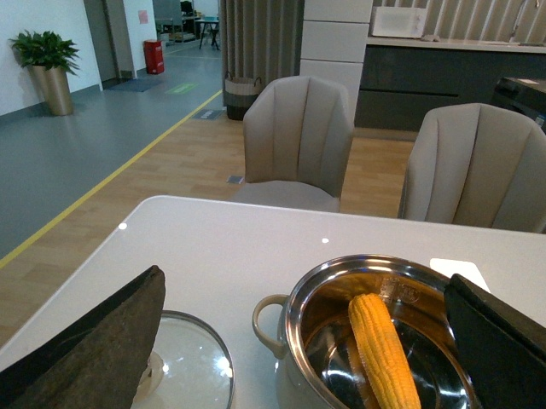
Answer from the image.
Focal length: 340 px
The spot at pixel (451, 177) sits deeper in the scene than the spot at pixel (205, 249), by 41.9 cm.
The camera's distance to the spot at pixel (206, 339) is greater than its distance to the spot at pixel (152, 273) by 40.5 cm.
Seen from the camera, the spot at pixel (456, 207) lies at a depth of 117.4 cm.
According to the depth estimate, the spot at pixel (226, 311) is 55.1 cm from the camera.
